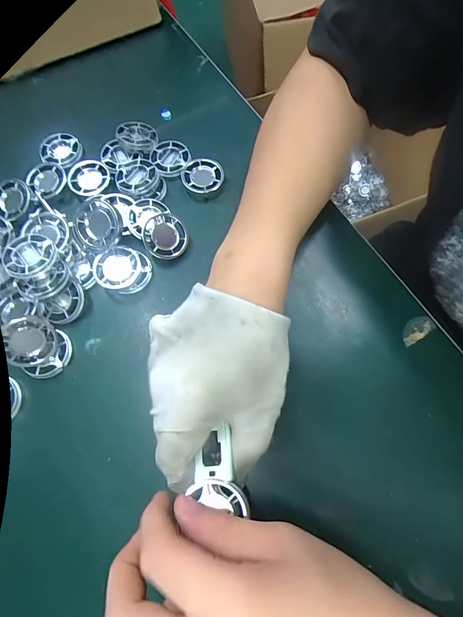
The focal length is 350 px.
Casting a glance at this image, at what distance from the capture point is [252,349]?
201 millimetres

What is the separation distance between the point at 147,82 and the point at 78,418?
1.142 ft

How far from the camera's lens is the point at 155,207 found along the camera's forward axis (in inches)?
12.43

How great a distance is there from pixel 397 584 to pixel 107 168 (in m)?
0.399

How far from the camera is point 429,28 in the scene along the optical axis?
0.237 m

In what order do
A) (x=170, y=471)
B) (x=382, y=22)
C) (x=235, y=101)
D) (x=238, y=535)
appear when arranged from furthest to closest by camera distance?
(x=235, y=101)
(x=382, y=22)
(x=170, y=471)
(x=238, y=535)

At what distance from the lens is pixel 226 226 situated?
0.328m

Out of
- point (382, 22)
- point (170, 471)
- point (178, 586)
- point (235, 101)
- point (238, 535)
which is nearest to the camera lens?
point (178, 586)

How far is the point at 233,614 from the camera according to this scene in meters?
0.137

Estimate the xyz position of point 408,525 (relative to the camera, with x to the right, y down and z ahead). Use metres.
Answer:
(0.120, 0.147, 0.240)

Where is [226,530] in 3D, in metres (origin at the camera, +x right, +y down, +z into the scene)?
(-0.003, 0.110, 0.175)

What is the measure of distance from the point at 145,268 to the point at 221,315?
0.119 m

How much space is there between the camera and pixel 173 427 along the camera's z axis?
191mm

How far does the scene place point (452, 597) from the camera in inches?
8.95

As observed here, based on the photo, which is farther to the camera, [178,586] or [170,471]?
[170,471]

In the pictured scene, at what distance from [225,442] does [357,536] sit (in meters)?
0.115

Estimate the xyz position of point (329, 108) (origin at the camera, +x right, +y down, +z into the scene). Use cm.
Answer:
(7.6, -15.4, 27.1)

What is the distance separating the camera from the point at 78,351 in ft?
0.929

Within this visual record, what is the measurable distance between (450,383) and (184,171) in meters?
0.289

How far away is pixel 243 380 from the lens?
0.649 feet

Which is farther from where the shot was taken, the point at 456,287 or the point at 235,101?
the point at 235,101

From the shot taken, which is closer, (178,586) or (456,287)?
(178,586)

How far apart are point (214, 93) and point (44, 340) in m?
0.311
